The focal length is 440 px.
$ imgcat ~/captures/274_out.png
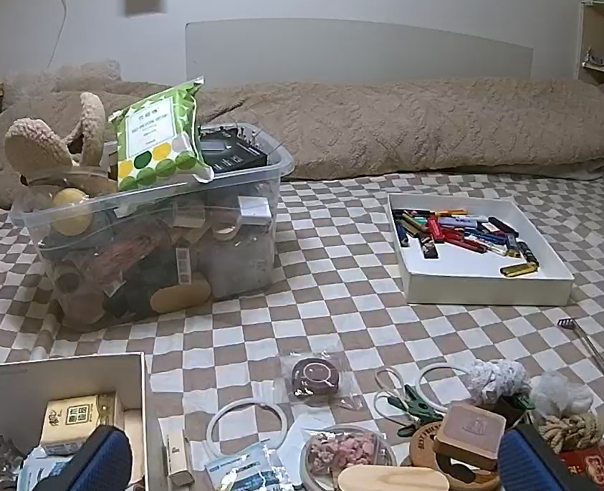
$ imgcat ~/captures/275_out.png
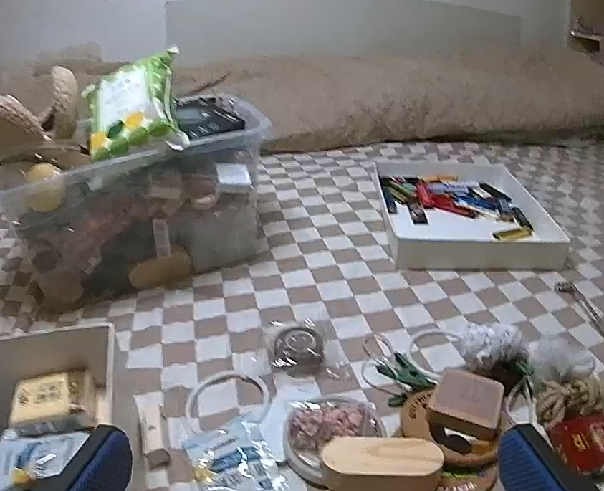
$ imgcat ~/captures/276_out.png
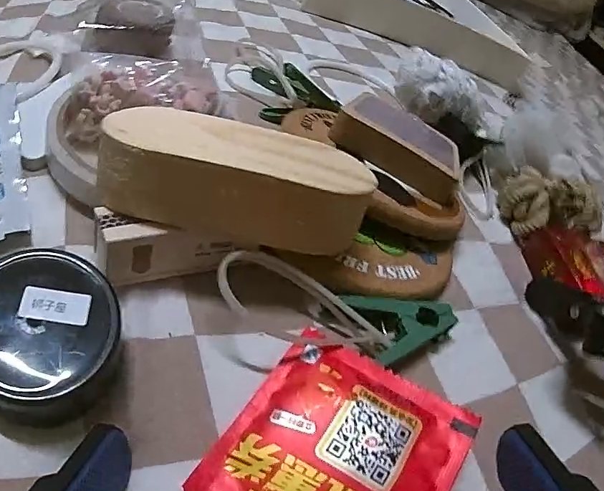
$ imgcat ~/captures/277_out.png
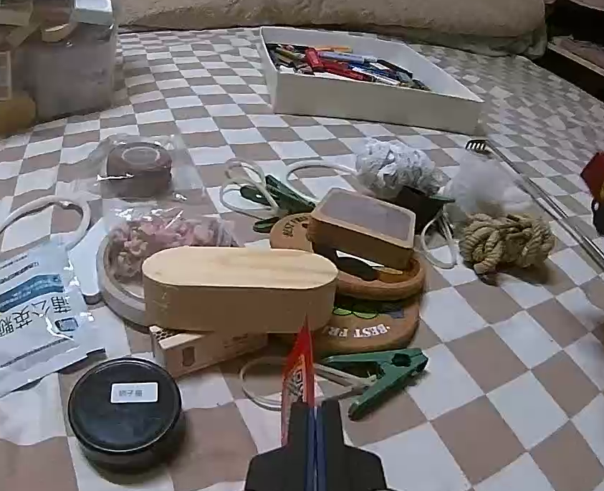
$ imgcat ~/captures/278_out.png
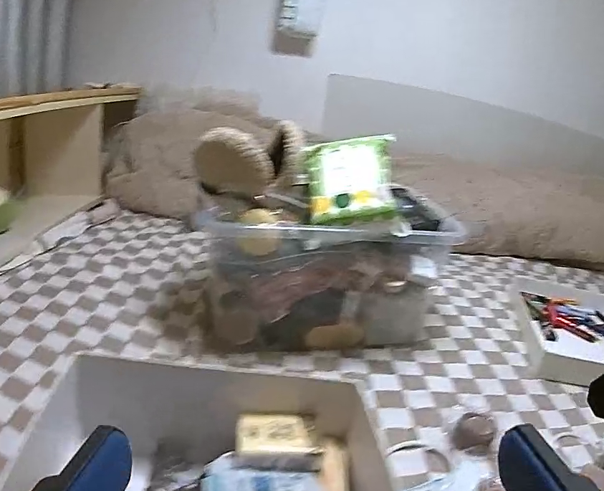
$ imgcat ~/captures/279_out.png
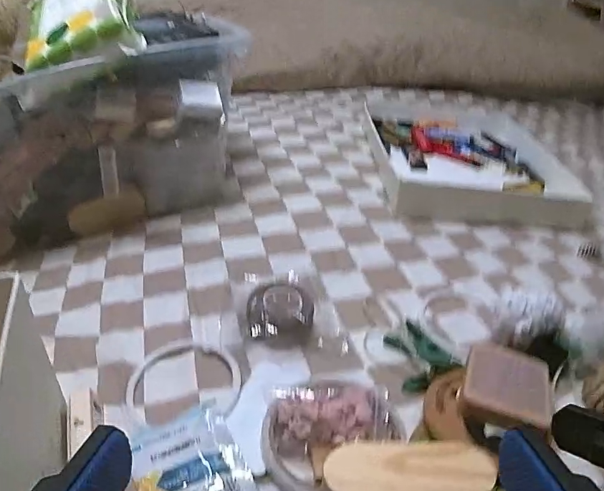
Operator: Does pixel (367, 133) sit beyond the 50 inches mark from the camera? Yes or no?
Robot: No.
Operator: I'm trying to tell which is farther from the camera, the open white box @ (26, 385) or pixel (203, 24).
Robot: The more distant is pixel (203, 24).
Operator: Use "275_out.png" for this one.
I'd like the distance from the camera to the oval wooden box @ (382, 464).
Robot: Its depth is about 11.1 inches.
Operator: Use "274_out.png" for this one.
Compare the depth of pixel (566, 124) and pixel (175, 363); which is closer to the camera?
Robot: Pixel (175, 363) is in front.
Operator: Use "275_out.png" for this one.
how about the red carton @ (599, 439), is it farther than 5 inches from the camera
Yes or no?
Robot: Yes.
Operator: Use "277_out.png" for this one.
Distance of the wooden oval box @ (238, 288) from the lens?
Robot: Maybe 7.3 inches.
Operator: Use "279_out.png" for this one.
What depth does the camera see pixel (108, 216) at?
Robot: Around 18.1 inches.
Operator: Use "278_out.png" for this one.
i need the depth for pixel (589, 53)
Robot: 47.4 inches, roughly.
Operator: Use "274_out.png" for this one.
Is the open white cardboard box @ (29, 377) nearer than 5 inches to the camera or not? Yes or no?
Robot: No.
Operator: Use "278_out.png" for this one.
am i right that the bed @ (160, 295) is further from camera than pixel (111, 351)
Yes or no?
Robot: Yes.
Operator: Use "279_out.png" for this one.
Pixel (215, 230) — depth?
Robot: About 18.0 inches from the camera.
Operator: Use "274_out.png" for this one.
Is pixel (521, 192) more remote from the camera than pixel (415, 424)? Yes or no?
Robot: Yes.
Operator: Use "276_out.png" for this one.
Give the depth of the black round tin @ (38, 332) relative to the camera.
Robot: Roughly 3.8 inches.
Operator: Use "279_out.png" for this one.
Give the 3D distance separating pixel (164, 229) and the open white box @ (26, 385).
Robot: My estimate is 11.6 inches.
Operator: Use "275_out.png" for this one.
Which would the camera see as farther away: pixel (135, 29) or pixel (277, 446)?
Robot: Pixel (135, 29), it's more distant.
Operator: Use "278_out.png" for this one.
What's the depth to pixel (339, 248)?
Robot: It's roughly 22.8 inches from the lens.
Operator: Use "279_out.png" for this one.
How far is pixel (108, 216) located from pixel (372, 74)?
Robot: Straight line: 26.6 inches.
